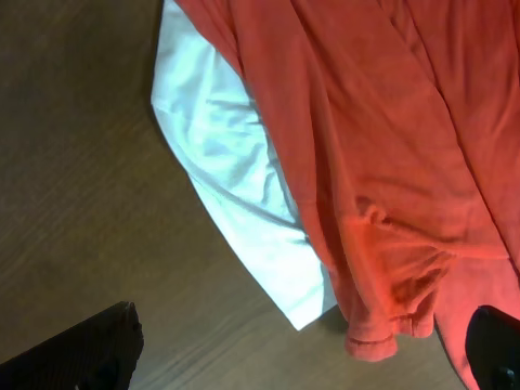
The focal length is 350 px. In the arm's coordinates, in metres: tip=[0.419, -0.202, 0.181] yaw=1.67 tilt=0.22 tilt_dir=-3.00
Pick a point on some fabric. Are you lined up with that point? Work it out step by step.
Fabric: at (211, 126)
Where the gripper would land: (306, 194)
Offset right in the picture ≈ -0.072 m
Offset up in the picture ≈ 0.048 m
Picture right, in the arm's axes = (cos(yaw), sin(yaw)) = (cos(1.67), sin(1.67)) = (-0.099, 0.995)
Picture up, in the arm's axes = (-sin(yaw), cos(yaw)) = (-0.995, -0.099)
Move = offset right · picture right + offset up · picture up = -0.072 · (-0.099, 0.995) + 0.048 · (-0.995, -0.099) = (-0.041, -0.076) m
Goal = tip + move = (0.419, -0.202) + (-0.041, -0.076) = (0.378, -0.278) m
Distance to move = √((-0.041)² + (-0.076)²) = 0.086 m
Lined up (within 0.02 m)? 0.086 ≥ 0.02, so no
